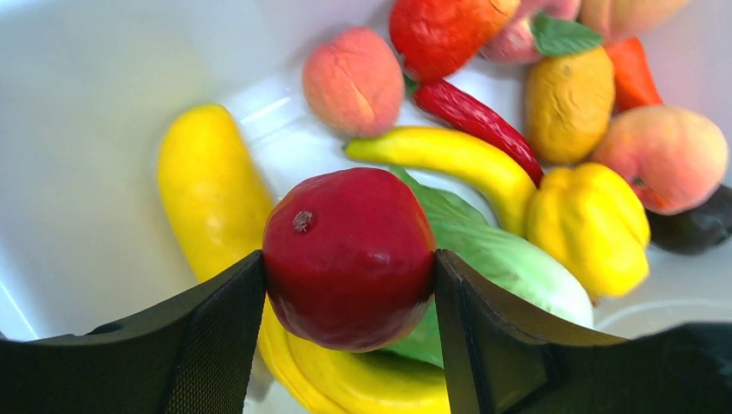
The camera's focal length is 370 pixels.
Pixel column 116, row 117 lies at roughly 7.5 in from the camera.
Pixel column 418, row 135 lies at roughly 10.0 in from the camera.
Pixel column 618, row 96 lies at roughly 11.3 in from the camera.
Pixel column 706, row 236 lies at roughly 10.7 in from the camera.
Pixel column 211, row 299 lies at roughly 3.6 in from the camera.
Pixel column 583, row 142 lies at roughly 10.0 in from the camera.
